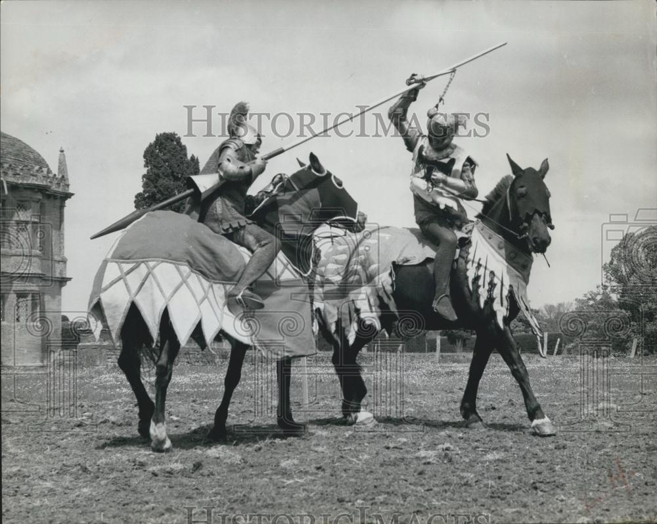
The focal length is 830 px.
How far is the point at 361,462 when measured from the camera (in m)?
7.11

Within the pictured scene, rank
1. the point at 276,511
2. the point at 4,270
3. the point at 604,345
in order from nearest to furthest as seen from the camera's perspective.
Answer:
the point at 276,511
the point at 4,270
the point at 604,345

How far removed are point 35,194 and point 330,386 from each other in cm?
454

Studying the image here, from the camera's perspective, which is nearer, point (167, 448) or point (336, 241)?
point (167, 448)

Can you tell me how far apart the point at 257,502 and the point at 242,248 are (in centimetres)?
246

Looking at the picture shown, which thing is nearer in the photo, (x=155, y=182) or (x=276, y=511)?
(x=276, y=511)

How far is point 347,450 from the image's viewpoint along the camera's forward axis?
7.49 metres

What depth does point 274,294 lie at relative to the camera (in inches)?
306

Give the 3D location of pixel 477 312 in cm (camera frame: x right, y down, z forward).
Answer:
(146, 50, 812)

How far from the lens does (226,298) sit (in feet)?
24.5

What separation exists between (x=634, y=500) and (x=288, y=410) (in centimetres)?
327

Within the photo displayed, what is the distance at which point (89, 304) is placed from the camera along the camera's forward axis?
7.06m

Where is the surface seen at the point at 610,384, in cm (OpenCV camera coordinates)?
(364, 158, 1071)

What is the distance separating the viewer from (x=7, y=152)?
7996 mm

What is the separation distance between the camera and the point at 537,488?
21.2 ft

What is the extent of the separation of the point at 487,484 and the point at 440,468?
1.64 ft

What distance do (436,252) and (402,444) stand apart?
190cm

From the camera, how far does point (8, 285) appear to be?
7.93 metres

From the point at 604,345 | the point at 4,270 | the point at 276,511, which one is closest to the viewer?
the point at 276,511

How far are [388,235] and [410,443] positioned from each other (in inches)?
83.8

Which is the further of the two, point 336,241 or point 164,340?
point 336,241

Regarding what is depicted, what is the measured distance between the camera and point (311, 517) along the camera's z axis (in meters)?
6.11

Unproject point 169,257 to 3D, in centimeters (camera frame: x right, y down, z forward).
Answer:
(-137, -4, 712)
